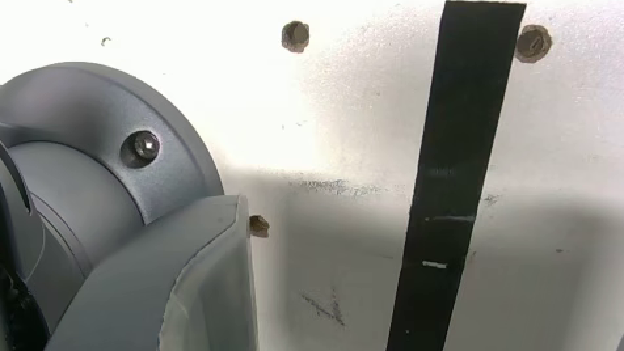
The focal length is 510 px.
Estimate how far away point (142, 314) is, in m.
0.082
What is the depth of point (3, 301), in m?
0.118
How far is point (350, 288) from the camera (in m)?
0.189
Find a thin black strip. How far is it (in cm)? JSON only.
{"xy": [477, 32], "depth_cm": 13.7}
